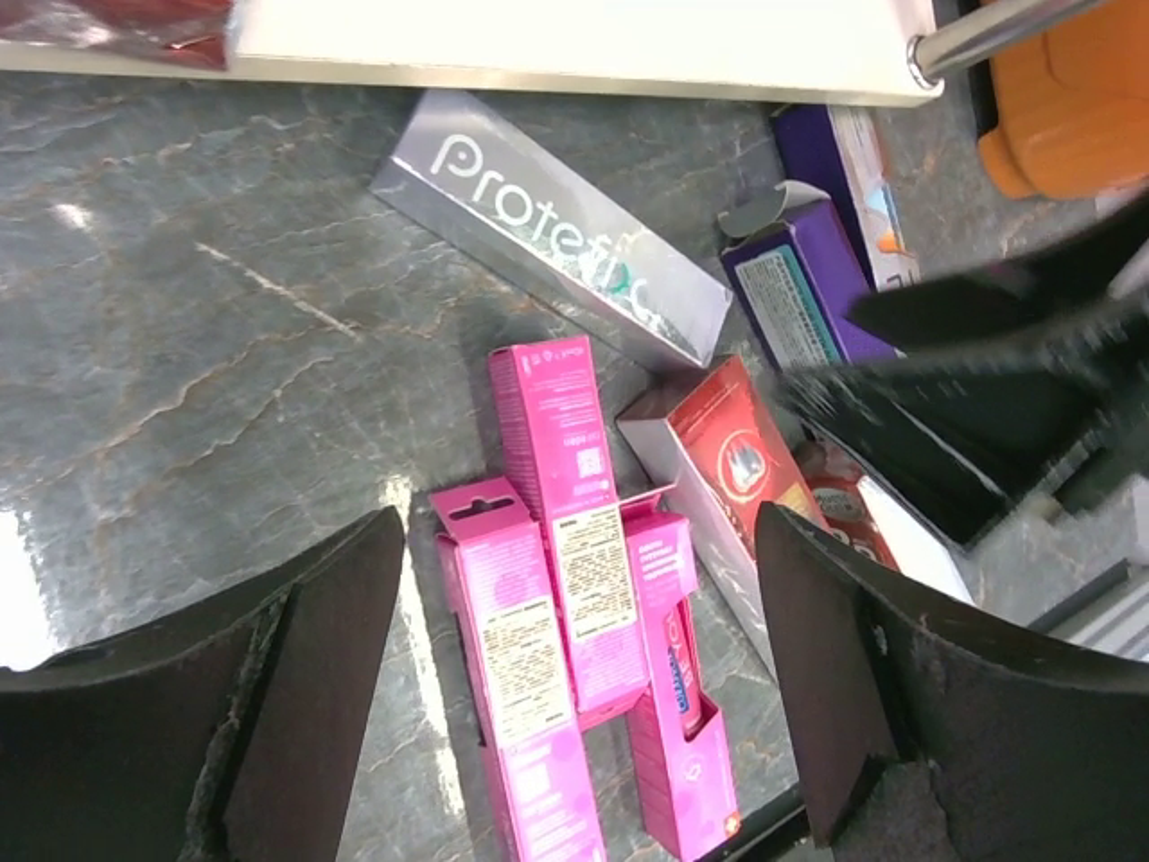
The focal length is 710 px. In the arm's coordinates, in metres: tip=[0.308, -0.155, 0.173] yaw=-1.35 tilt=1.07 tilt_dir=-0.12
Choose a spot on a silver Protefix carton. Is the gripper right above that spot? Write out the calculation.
Silver Protefix carton: pixel (464, 175)
Where the gripper would land: (374, 509)
Gap right in the picture ~ 0.020 m
Gap up in the picture ~ 0.131 m
Picture right, in the arm's axes = (cos(yaw), sin(yaw)) = (cos(-1.35), sin(-1.35)) = (0.219, -0.976)
Picture up, in the arm's axes = (-sin(yaw), cos(yaw)) = (0.976, 0.219)
Move = gap right * picture right + gap up * picture up = 0.020 * (0.219, -0.976) + 0.131 * (0.976, 0.219) = (0.132, 0.009) m
New position = tip + move = (0.308, -0.155) + (0.132, 0.009) = (0.440, -0.146) m
Distance to move = sqrt(0.132**2 + 0.009**2) = 0.132 m
Lined up (within 0.02 m)? 0.132 >= 0.02, so no
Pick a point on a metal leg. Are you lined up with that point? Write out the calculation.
Metal leg: pixel (956, 49)
Where the gripper would land: (374, 509)
Gap right in the picture ~ 0.277 m
Gap up in the picture ~ 0.244 m
Picture right, in the arm's axes = (cos(yaw), sin(yaw)) = (cos(-1.35), sin(-1.35)) = (0.219, -0.976)
Picture up, in the arm's axes = (-sin(yaw), cos(yaw)) = (0.976, 0.219)
Move = gap right * picture right + gap up * picture up = 0.277 * (0.219, -0.976) + 0.244 * (0.976, 0.219) = (0.299, -0.217) m
New position = tip + move = (0.308, -0.155) + (0.299, -0.217) = (0.607, -0.372) m
Distance to move = sqrt(0.299**2 + (-0.217)**2) = 0.369 m
Lined up (within 0.02 m)? 0.369 >= 0.02, so no
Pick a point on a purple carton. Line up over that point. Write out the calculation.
Purple carton: pixel (792, 268)
Where the gripper would land: (374, 509)
Gap right in the picture ~ 0.202 m
Gap up in the picture ~ 0.125 m
Picture right, in the arm's axes = (cos(yaw), sin(yaw)) = (cos(-1.35), sin(-1.35)) = (0.219, -0.976)
Picture up, in the arm's axes = (-sin(yaw), cos(yaw)) = (0.976, 0.219)
Move = gap right * picture right + gap up * picture up = 0.202 * (0.219, -0.976) + 0.125 * (0.976, 0.219) = (0.166, -0.170) m
New position = tip + move = (0.308, -0.155) + (0.166, -0.170) = (0.474, -0.325) m
Distance to move = sqrt(0.166**2 + (-0.170)**2) = 0.238 m
Lined up to begin with (within 0.02 m)? 0.238 >= 0.02, so no
